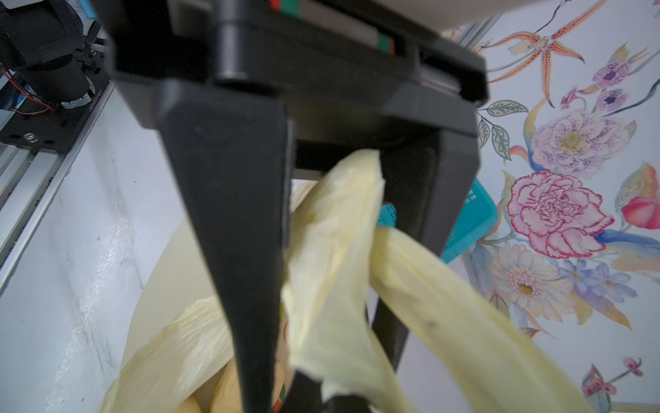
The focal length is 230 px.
(1) Which one is less deep in the scene, point (55, 48) or point (519, 275)? Answer in a sentence.
Solution: Of point (55, 48) and point (519, 275), the camera is closer to point (55, 48).
(2) Which one is less deep in the scene, point (562, 226) or point (114, 241)? Answer in a sentence.
Solution: Of point (562, 226) and point (114, 241), the camera is closer to point (114, 241).
(3) Which one is less deep in the scene, point (467, 65) or point (137, 306)? Answer in a sentence.
Solution: Of point (467, 65) and point (137, 306), the camera is closer to point (467, 65).
(4) Point (119, 195) is how far from the camera (millimetres)? Answer in a sentence.
Solution: Point (119, 195) sits 331 mm from the camera.
